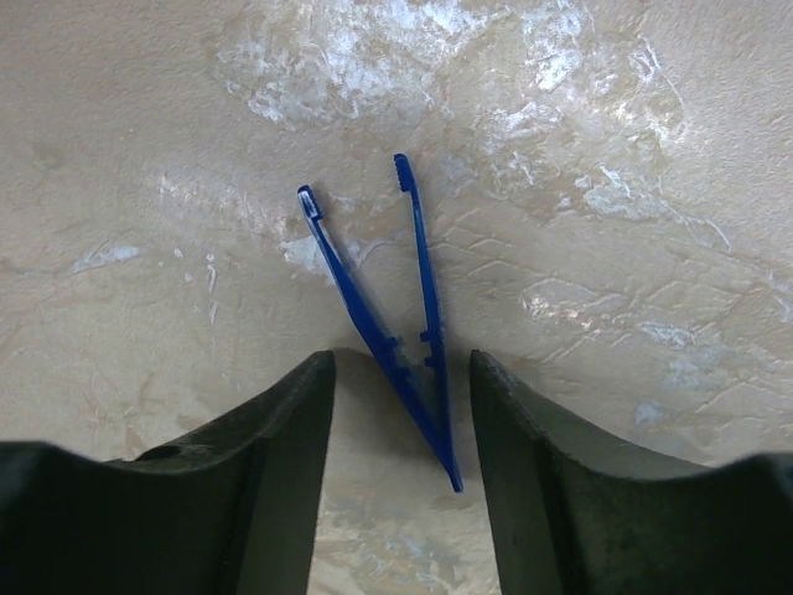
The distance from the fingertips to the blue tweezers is 2.0 centimetres.
